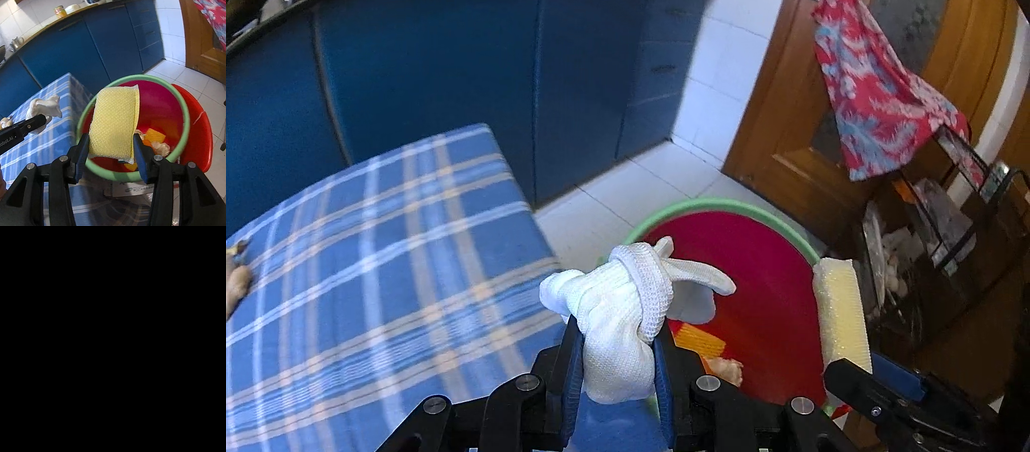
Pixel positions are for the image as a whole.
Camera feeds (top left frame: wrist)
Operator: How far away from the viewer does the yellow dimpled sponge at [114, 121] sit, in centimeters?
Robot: 12.0 cm.
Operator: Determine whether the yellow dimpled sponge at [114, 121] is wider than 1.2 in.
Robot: Yes.
